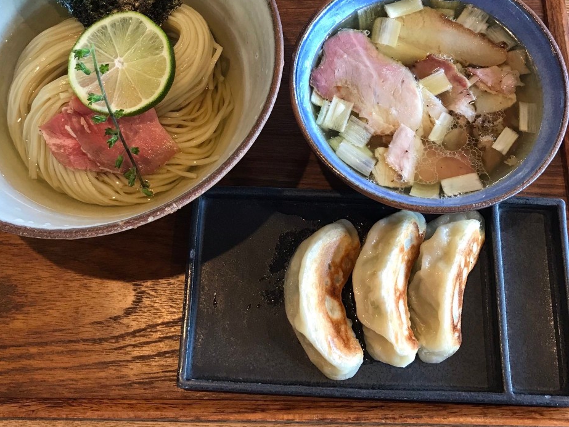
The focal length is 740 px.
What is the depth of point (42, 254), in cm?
40.7
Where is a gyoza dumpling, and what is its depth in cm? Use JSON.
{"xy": [325, 298], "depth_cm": 38.2}
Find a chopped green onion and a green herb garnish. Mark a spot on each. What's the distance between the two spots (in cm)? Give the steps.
Chopped green onion: pixel (462, 184), depth ~ 39.6 cm
Green herb garnish: pixel (114, 117), depth ~ 37.4 cm
Gap in the image plane ~ 18.4 cm
Depth gap = 39.6 - 37.4 = 2.2 cm
Straight-line distance = sqrt(gap in the image plane**2 + depth gap**2) = sqrt(18.4**2 + 2.2**2) = 18.5 cm
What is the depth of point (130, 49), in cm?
38.9
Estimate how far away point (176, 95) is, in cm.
40.4
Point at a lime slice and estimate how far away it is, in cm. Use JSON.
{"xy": [125, 63], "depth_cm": 38.6}
